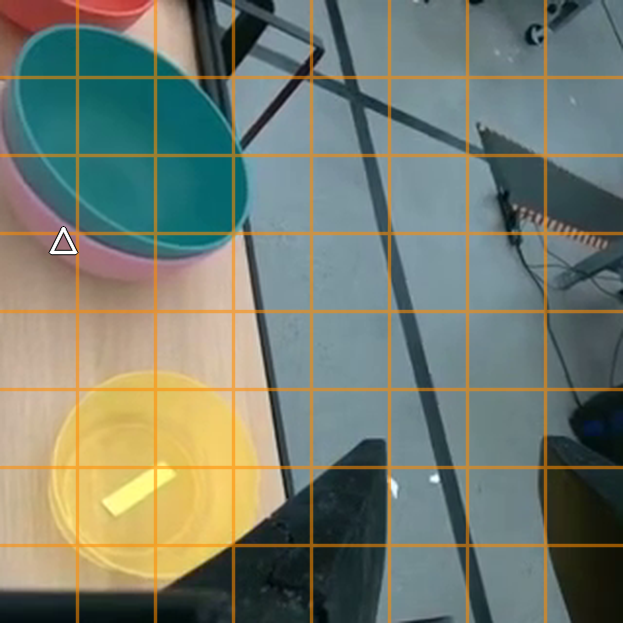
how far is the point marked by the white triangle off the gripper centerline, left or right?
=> 0.204 m to the left
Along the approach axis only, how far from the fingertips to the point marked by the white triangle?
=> about 0.261 m
